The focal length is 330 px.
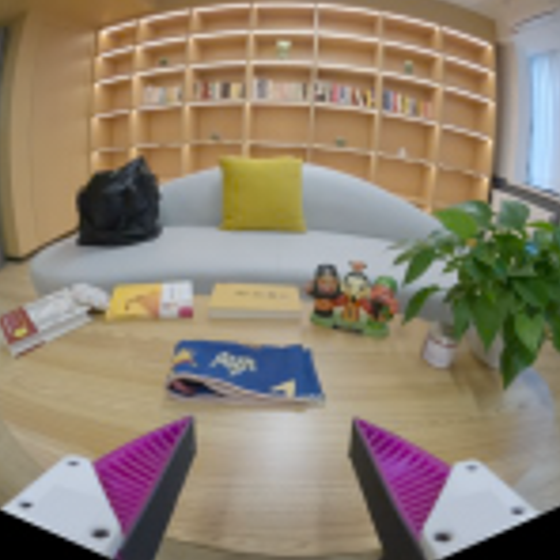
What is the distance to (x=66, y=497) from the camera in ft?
0.214

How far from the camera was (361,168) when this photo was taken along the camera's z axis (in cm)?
295.4

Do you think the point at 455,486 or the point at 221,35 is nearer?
the point at 455,486

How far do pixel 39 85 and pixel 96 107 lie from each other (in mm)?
841

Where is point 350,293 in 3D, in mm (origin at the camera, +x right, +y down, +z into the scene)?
(147, 27, 685)

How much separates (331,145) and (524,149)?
1.908 m

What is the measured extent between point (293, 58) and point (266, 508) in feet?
10.521

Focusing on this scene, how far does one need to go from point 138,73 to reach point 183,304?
288.2 cm

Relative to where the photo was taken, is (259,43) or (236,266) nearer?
(236,266)

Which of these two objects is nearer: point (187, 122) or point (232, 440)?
point (232, 440)

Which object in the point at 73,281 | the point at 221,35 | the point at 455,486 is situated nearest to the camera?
the point at 455,486

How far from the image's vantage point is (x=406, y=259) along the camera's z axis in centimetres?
69.4

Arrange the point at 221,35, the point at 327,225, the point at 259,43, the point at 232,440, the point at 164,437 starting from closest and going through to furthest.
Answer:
the point at 164,437 → the point at 232,440 → the point at 327,225 → the point at 221,35 → the point at 259,43

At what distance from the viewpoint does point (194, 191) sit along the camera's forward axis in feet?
5.244

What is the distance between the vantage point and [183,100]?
8.881ft

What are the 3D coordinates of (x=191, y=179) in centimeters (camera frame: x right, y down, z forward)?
(-45.4, -52.0, 161.0)

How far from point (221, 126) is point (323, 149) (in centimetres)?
98.7

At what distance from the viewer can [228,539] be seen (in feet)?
0.897

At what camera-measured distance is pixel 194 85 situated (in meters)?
2.641

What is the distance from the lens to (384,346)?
65.4cm

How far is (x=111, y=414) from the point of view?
1.388 feet

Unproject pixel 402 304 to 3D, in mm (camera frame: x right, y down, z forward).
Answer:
(390, 74, 999)

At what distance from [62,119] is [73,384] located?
284.3 cm
